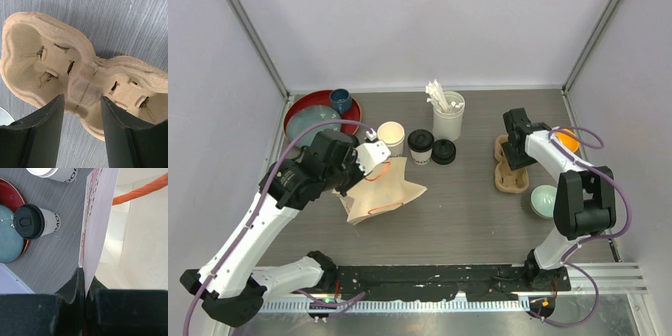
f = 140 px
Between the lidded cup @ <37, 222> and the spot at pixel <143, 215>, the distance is 25.4 cm.
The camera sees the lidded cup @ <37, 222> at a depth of 32.5 cm.
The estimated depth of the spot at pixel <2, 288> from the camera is 55.6 cm.
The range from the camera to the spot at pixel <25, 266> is 52.8 cm.
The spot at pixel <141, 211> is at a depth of 32.9 cm.
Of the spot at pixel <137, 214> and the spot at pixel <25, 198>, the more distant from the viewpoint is the spot at pixel <25, 198>.
